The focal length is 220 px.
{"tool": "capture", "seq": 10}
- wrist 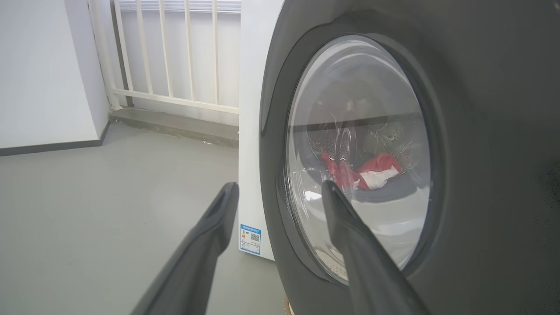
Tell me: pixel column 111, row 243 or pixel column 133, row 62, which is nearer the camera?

Pixel column 111, row 243.

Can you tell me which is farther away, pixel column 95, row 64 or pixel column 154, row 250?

Pixel column 95, row 64.

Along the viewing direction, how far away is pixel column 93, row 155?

Approx. 1.25 meters.

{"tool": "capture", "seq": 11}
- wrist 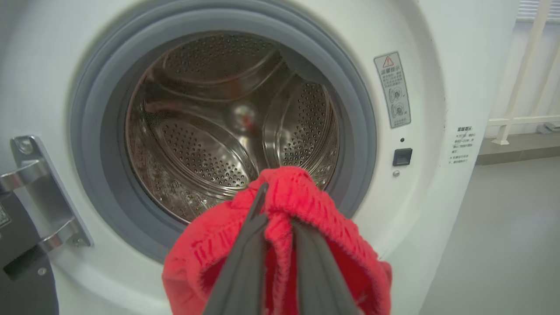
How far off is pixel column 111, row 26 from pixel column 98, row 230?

Approx. 0.22 meters.

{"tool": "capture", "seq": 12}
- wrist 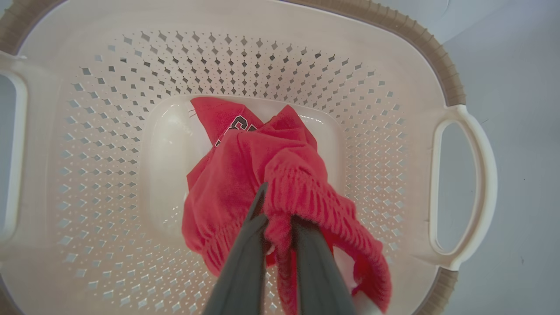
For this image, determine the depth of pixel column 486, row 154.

Approx. 0.10 meters.

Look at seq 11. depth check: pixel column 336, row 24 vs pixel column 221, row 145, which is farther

Pixel column 221, row 145.

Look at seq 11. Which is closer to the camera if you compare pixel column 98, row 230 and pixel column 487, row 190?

Pixel column 98, row 230.

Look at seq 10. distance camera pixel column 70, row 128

Approx. 1.31 meters.

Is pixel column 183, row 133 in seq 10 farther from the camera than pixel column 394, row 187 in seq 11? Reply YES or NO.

YES.

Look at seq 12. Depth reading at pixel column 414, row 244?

Approx. 0.14 meters.

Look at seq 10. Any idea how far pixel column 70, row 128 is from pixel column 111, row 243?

Approx. 1.10 meters.

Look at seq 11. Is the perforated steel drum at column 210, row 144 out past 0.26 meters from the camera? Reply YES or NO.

YES.

